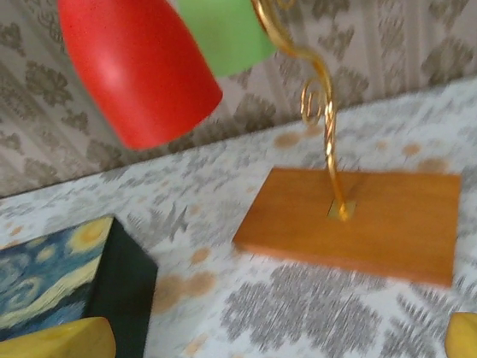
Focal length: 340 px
Prompt: Work out how far left or right the starry-night painted box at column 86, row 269 is from the claw. (Unit: cm)
Response: Left by 16.5 cm

Prompt: Tell me the along-axis distance from the gripper's tips to the starry-night painted box. (Unit: cm)
Response: Approximately 17.0 cm

